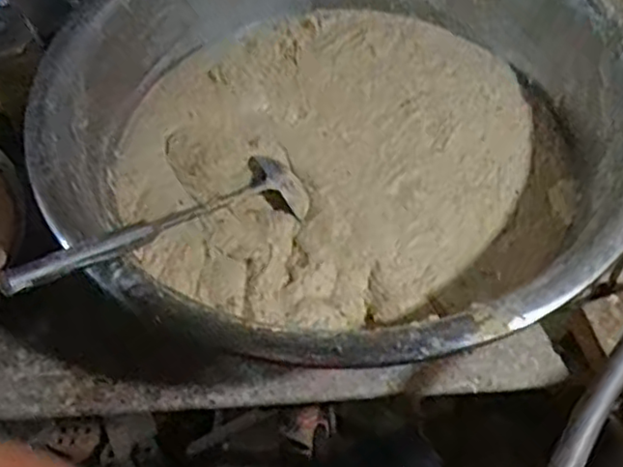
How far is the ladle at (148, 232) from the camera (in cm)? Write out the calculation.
Edges: (2, 273), (308, 193)
Physical span ≈ 28.3 cm
Span in pixels = √((308 - 2)² + (273 - 193)²) = 316 px
Focal length ≈ 700 px
Distance from the camera = focal length · physical span / span in pixels = 700 · 28.3 / 316 = 62.7 cm
